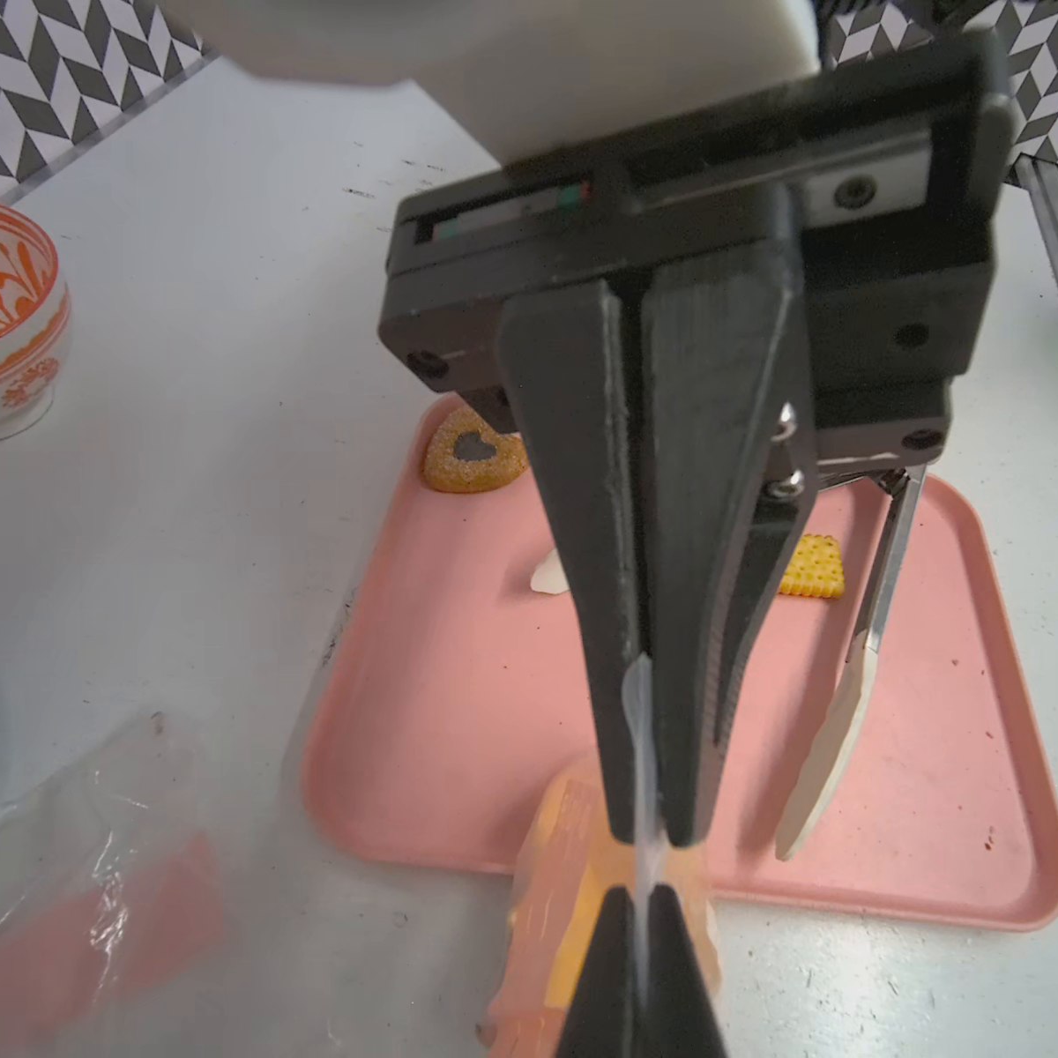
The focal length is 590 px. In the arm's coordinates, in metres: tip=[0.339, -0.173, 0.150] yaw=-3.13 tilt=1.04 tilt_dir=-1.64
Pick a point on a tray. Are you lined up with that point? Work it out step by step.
Tray: pixel (452, 714)
Where the gripper would land if it went straight down: (559, 931)
Gap right in the picture ≈ -0.046 m
Gap up in the picture ≈ 0.072 m
Picture right, in the arm's axes = (cos(yaw), sin(yaw)) = (cos(-3.13), sin(-3.13)) = (-1.000, -0.012)
Picture up, in the arm's axes = (-sin(yaw), cos(yaw)) = (0.012, -1.000)
Move = gap right × picture right + gap up × picture up = -0.046 × (-1.000, -0.012) + 0.072 × (0.012, -1.000) = (0.047, -0.071) m
New position = tip + move = (0.339, -0.173) + (0.047, -0.071) = (0.386, -0.244) m
Distance to move = √(0.047² + (-0.071)²) = 0.085 m
Lined up (within 0.02 m)? 0.085 ≥ 0.02, so no
